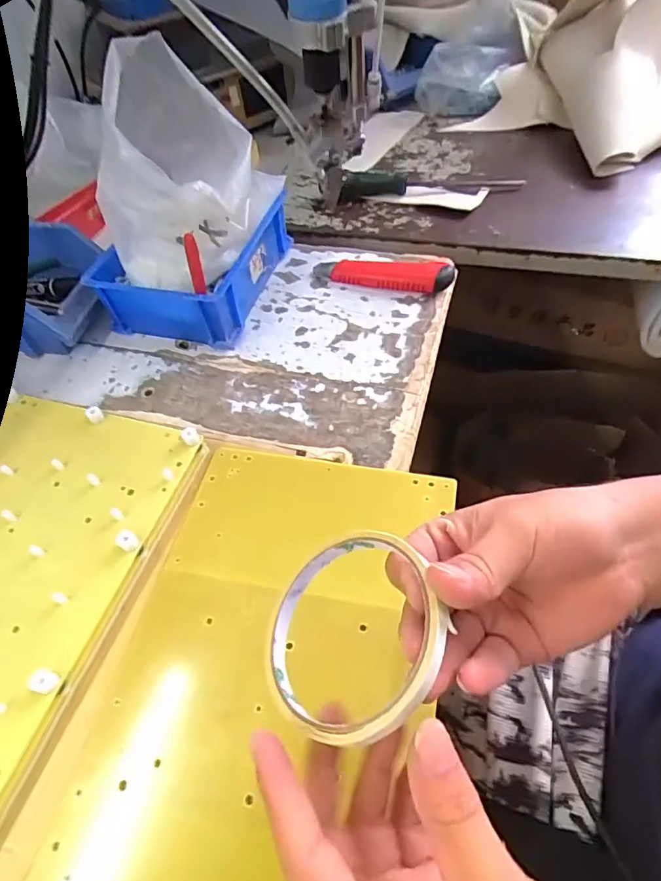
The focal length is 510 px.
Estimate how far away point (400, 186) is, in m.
0.63
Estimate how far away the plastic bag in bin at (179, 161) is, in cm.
45.2
